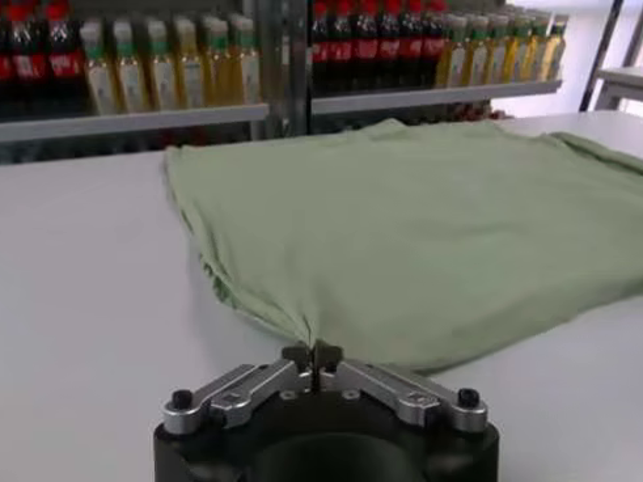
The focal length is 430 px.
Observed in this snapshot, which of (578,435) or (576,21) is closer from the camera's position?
(578,435)

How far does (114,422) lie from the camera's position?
220 millimetres

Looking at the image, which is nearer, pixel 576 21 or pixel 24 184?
pixel 24 184

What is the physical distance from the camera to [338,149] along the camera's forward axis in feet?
1.969

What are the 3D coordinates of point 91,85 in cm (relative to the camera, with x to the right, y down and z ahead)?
(-54.0, -36.3, 96.7)

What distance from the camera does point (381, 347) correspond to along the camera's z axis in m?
0.275

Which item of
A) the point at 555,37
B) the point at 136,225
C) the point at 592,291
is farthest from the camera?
the point at 555,37

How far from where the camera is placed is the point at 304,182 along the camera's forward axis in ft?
1.630

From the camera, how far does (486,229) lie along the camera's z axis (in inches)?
16.22

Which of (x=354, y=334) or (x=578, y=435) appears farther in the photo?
(x=354, y=334)

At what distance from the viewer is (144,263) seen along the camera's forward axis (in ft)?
1.147

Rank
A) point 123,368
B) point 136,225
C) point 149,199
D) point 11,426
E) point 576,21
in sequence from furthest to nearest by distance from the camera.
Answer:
1. point 576,21
2. point 149,199
3. point 136,225
4. point 123,368
5. point 11,426

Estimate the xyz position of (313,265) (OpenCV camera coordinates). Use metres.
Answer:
(-0.007, 0.019, 0.347)

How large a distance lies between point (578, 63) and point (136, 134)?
76.41 inches

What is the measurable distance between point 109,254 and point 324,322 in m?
0.202

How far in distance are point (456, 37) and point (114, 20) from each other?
0.938 meters

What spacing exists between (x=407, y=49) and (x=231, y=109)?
527 millimetres

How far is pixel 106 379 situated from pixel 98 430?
0.036m

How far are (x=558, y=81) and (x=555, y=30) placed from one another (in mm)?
154

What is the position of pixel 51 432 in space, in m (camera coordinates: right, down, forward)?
(-0.142, 0.100, 0.212)

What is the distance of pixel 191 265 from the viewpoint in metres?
0.351

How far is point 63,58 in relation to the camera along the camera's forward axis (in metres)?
0.922

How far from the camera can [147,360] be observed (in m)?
0.259
